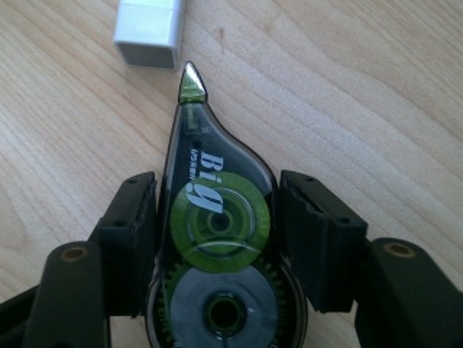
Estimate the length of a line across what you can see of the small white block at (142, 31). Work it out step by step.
True size ≈ 2.0 cm
Opposite edges: (115, 29), (180, 35)
Apparent size = √((180 − 115)² + (35 − 29)²) = 65 px
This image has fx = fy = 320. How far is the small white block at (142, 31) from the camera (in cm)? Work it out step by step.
Distance from the camera = focal length × true size ÷ apparent size = 320 × 2.0 ÷ 65 = 9.8 cm
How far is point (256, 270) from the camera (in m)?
0.083
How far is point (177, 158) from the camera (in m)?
0.087
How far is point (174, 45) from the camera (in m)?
0.095
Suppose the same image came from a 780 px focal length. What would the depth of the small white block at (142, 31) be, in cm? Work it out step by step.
Distance from the camera = focal length × true size ÷ apparent size = 780 × 2.0 ÷ 65 = 24.0 cm
